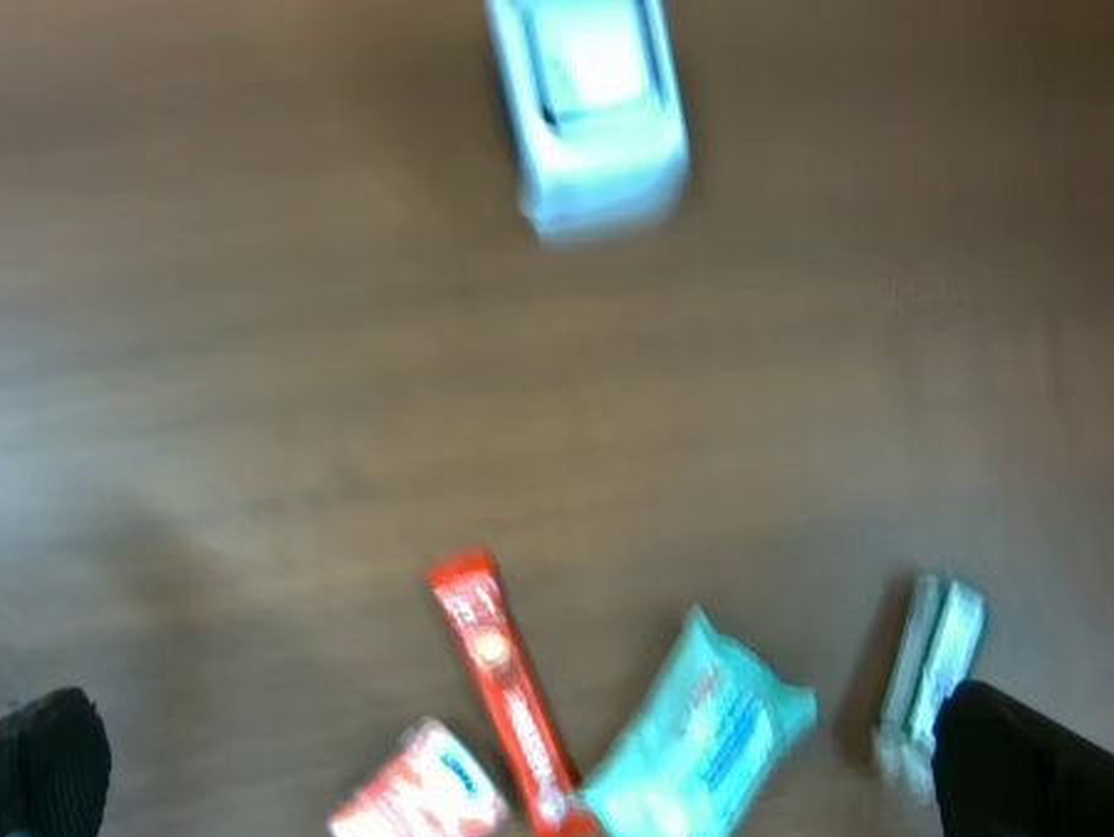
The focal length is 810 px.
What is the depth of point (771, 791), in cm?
43.1
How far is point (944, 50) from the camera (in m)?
0.555
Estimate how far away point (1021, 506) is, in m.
0.487
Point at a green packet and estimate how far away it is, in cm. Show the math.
Pixel: (674, 788)
Endpoints: (635, 719), (756, 797)
Span in pixels = √((756 − 635)² + (797 − 719)²) = 144 px
True span ≈ 7.0 cm
Distance from the camera = focal length × true span / span in pixels = 810 × 7.0 / 144 = 39.4 cm
